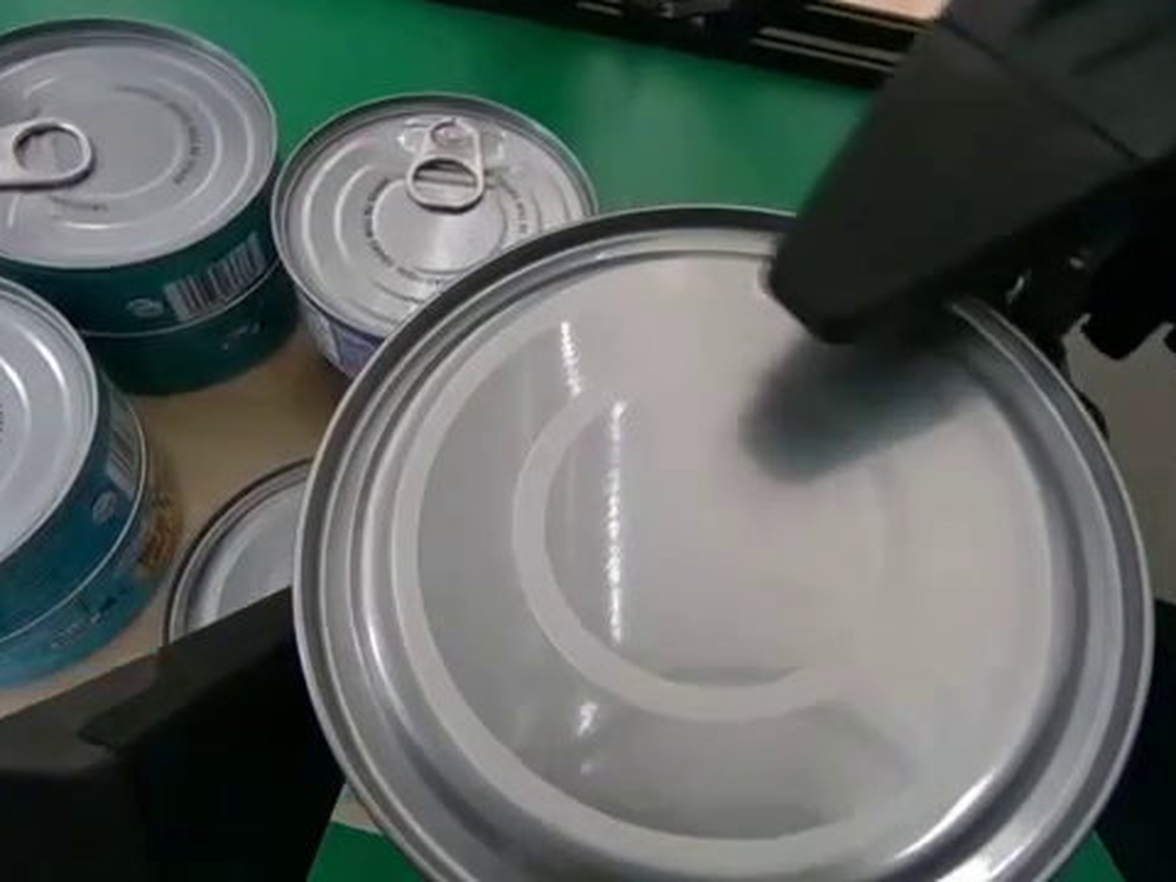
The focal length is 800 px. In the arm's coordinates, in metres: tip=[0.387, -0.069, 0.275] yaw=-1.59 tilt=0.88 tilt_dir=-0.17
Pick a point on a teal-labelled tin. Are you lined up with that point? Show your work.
Teal-labelled tin: at (89, 135)
Where the gripper would land, going straight down: (700, 587)
Offset right in the image: about -0.142 m
Offset up in the image: about 0.133 m
Image right, in the arm's axes = (cos(yaw), sin(yaw)) = (cos(-1.59), sin(-1.59)) = (-0.019, -1.000)
Image up, in the arm's axes = (-sin(yaw), cos(yaw)) = (1.000, -0.019)
Move = offset right * image right + offset up * image up = -0.142 * (-0.019, -1.000) + 0.133 * (1.000, -0.019) = (0.136, 0.139) m
New position = tip + move = (0.387, -0.069) + (0.136, 0.139) = (0.523, 0.070) m
Length of the move = sqrt(0.136^2 + 0.139^2) = 0.194 m
Lined up (within 0.02 m)? 0.194 >= 0.02, so no
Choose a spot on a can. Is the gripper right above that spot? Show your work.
Can: at (432, 175)
Where the gripper would land, going straight down: (700, 587)
Offset right in the image: about -0.055 m
Offset up in the image: about 0.137 m
Image right, in the arm's axes = (cos(yaw), sin(yaw)) = (cos(-1.59), sin(-1.59)) = (-0.019, -1.000)
Image up, in the arm's axes = (-sin(yaw), cos(yaw)) = (1.000, -0.019)
Move = offset right * image right + offset up * image up = -0.055 * (-0.019, -1.000) + 0.137 * (1.000, -0.019) = (0.138, 0.052) m
New position = tip + move = (0.387, -0.069) + (0.138, 0.052) = (0.525, -0.017) m
Length of the move = sqrt(0.138^2 + 0.052^2) = 0.147 m
Lined up (within 0.02 m)? 0.147 >= 0.02, so no
